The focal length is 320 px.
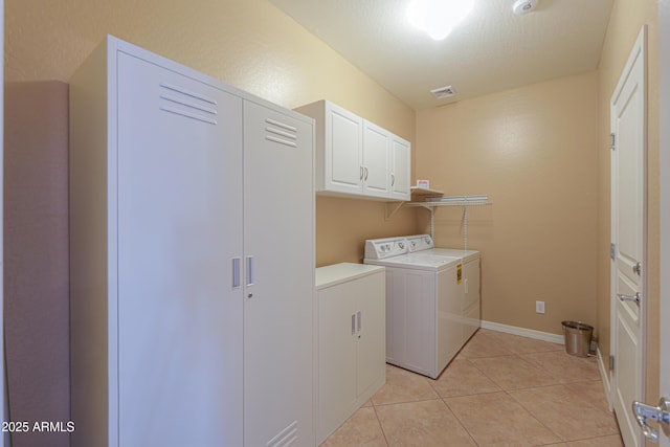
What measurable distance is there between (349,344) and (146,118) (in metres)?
1.65

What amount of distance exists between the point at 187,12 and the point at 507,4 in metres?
1.97

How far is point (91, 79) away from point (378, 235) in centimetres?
254

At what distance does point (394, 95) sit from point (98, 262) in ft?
10.6

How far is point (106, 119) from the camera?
101 cm

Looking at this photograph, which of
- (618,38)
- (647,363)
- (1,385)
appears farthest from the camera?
(618,38)

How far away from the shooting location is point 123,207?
1021 millimetres

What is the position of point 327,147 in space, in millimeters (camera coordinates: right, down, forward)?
(-51, -496, 2062)

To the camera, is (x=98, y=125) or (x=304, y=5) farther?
(x=304, y=5)

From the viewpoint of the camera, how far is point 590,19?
2.22 m

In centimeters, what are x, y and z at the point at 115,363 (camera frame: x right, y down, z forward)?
(-70, 45, 101)

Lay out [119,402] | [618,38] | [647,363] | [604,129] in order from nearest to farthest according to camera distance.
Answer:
[119,402] → [647,363] → [618,38] → [604,129]

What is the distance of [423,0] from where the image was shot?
2.00 metres

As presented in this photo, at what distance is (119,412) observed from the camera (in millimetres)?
1016

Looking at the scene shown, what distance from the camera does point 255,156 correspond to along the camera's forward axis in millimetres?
1420

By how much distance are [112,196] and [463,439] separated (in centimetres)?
212

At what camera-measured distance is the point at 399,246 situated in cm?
313

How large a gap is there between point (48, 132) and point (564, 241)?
3.88 meters

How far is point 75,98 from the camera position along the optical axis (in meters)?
1.22

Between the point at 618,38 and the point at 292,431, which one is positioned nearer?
the point at 292,431

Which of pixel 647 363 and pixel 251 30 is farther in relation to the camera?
pixel 251 30

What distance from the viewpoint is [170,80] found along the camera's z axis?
115 cm

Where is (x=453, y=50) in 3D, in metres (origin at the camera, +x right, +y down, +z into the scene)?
(0.98, -1.42, 2.61)
